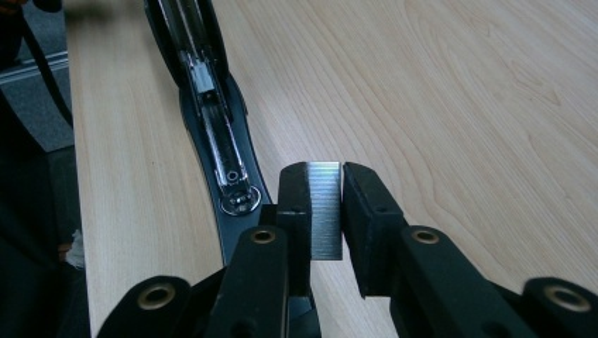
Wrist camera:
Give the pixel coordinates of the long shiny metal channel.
[212, 120]

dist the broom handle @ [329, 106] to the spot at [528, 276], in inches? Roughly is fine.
This photo doesn't show any broom handle.

